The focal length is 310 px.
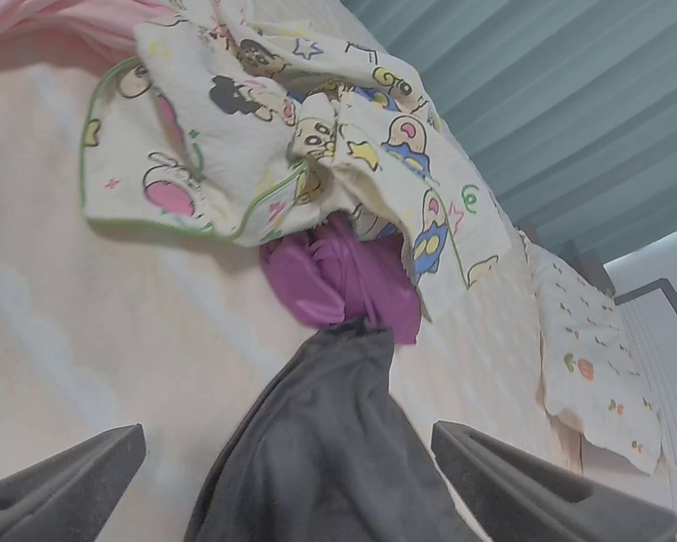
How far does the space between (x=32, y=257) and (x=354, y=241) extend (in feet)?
0.550

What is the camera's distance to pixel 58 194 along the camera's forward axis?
112 millimetres

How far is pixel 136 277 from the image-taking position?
0.129m

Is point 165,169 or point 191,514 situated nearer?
point 191,514

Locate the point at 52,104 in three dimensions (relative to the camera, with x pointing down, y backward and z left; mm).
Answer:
(-99, -120, 159)

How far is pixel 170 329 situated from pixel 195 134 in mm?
98

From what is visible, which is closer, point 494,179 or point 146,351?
point 146,351

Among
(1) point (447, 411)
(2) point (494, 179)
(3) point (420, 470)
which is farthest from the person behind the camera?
(2) point (494, 179)

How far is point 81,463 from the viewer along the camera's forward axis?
53 millimetres

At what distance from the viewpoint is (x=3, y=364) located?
0.074m

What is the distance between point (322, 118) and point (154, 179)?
4.04 inches

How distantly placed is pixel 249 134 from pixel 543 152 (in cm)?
143.0

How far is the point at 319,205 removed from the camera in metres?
0.169

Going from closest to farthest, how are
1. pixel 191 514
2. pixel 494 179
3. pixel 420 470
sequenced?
1. pixel 191 514
2. pixel 420 470
3. pixel 494 179

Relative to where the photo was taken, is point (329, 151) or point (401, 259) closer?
point (329, 151)

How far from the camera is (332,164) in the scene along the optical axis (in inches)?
5.87

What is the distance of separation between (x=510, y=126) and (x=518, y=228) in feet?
1.471

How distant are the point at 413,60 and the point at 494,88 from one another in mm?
350

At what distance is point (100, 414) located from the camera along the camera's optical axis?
0.096m

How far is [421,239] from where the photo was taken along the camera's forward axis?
175mm

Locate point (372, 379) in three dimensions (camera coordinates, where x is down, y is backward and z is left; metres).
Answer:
(0.066, -0.189, -0.022)

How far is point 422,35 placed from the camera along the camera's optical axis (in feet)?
3.661

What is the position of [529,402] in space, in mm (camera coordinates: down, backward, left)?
(217, -475, -329)
